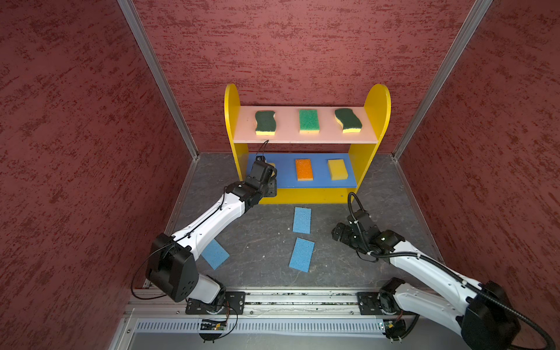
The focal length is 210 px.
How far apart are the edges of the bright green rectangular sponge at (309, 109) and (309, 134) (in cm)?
11.2
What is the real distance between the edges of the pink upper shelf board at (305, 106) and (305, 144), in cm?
16.8
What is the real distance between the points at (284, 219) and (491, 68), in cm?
92.6
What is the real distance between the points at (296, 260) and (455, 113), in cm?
86.5
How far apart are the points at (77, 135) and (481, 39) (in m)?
1.300
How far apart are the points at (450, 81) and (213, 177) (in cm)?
117.5
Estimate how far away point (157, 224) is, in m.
0.936
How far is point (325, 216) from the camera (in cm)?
98.7
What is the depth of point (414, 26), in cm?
76.5
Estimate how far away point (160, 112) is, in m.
0.944
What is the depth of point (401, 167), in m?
1.234
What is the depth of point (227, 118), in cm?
65.2
